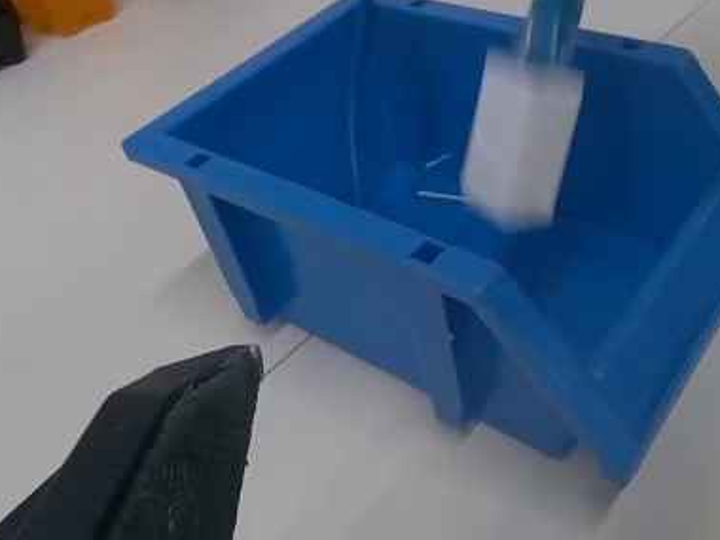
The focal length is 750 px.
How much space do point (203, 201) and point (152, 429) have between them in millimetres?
193

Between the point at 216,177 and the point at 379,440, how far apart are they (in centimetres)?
10.3

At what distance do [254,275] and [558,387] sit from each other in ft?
0.448

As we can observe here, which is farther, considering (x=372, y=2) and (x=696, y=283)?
(x=372, y=2)

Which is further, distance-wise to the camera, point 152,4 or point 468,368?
point 152,4

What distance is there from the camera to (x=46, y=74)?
21.49 inches

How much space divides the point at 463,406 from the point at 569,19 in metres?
0.126

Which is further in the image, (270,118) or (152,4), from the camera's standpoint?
(152,4)

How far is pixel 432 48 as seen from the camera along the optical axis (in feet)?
0.997

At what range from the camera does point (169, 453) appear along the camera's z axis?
0.245 feet

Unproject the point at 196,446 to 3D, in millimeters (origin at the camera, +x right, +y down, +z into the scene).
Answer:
(-17, 19, 80)

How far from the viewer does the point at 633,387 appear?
0.203m

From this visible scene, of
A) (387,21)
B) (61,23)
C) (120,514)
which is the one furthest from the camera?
(61,23)

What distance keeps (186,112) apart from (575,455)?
0.596 feet

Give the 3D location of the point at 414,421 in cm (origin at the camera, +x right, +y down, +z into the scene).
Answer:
(1.9, 5.3, 26.0)

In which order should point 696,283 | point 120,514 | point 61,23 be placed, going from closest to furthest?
point 120,514 < point 696,283 < point 61,23

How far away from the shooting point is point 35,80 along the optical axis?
0.544m

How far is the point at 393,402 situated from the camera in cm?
26.7

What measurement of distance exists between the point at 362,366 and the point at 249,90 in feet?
0.370

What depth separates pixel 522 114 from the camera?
0.768 feet

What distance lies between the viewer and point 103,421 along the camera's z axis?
78mm

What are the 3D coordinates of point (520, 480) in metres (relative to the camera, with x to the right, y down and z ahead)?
(0.052, 0.068, 0.236)

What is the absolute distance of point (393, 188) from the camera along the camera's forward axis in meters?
0.345
